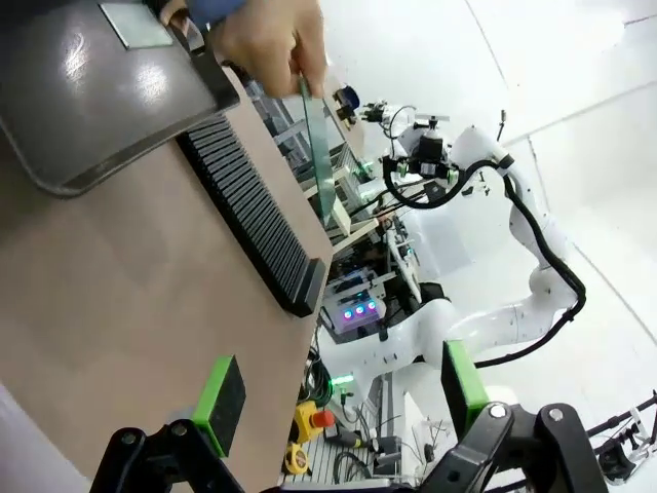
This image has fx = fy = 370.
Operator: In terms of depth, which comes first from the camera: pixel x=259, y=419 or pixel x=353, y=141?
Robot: pixel x=259, y=419
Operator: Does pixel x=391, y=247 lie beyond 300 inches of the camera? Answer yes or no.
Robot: no
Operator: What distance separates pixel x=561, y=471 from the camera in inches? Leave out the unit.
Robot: 2.9
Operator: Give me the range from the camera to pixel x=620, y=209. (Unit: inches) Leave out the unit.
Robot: 147.0
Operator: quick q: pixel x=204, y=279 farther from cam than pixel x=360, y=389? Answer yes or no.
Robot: no
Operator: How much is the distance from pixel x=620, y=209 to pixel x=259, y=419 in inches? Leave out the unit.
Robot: 201.4
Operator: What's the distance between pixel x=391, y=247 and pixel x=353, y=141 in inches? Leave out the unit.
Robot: 31.5
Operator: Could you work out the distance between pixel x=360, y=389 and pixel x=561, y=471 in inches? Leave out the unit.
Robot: 37.7
